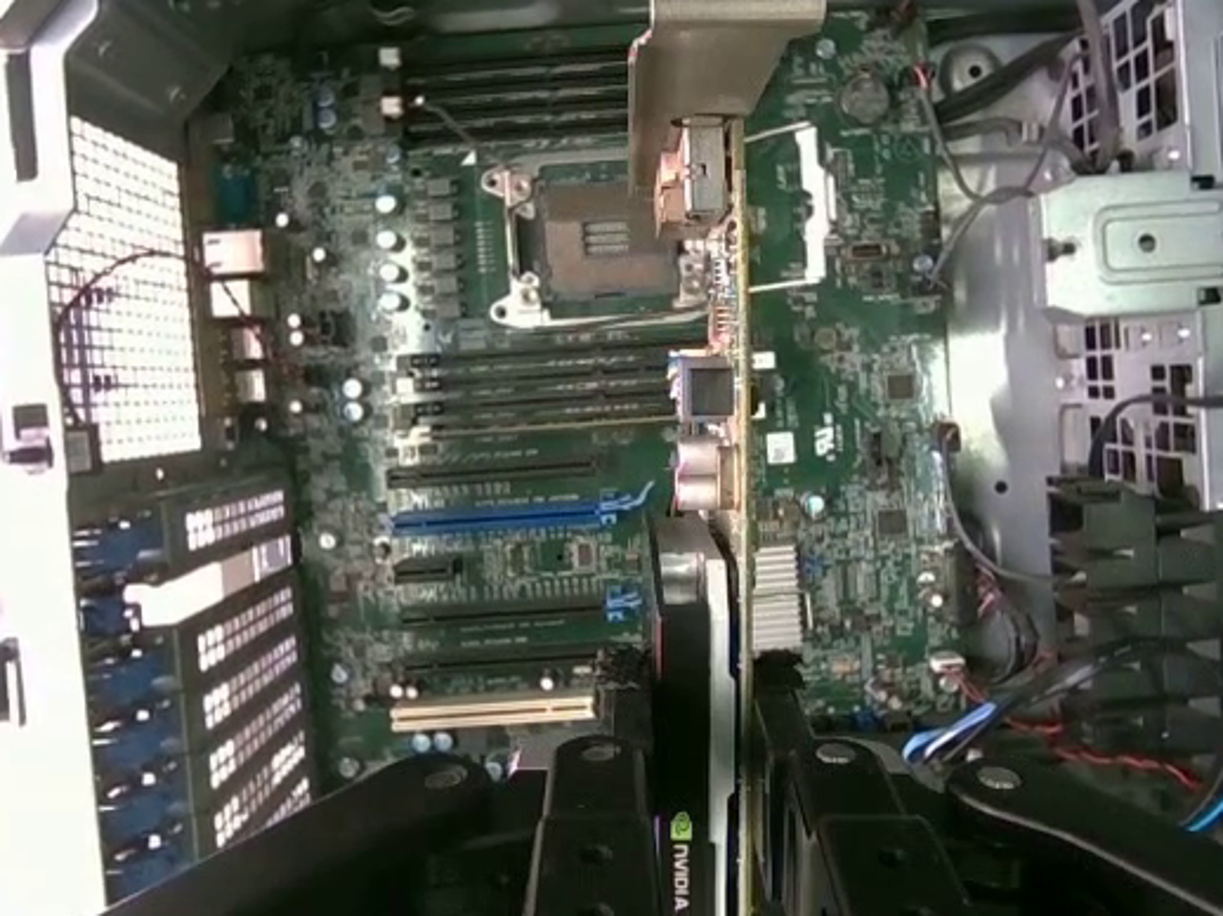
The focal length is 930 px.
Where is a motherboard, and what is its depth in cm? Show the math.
Pixel: (487, 371)
Endpoints: (255, 418), (943, 375)
Span in the image = √((943 - 255)² + (418 - 375)²) = 689 px
Real span ≈ 29.5 cm
Depth = focal length × real span / span in the image = 930 × 29.5 / 689 = 39.8 cm
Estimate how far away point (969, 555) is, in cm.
40.1
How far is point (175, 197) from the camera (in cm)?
35.8
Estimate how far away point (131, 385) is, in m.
0.317
